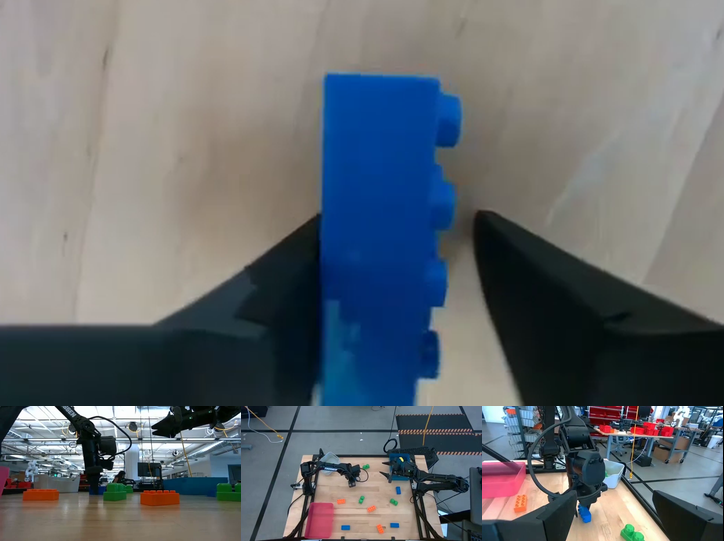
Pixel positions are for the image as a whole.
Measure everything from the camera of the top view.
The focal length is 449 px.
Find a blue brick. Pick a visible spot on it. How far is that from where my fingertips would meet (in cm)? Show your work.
Where the fingertips would meet: pixel (406, 240), depth ≈ 11.0 cm
Blue brick: pixel (382, 227), depth ≈ 7.9 cm
Forward = object depth - fingertip depth = 7.9 - 11.0 = -3.1 cm
Right of the fingertips ≈ -0.7 cm
Down from the fingertips ≈ -0.8 cm
Total distance = sqrt(forward^2 + right^2 + down^2) = sqrt((-3.1)^2 + (-0.7)^2 + (-0.8)^2) = 3.3 cm
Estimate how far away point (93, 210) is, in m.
0.111
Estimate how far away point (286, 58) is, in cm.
10.2
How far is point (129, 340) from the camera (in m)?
0.036
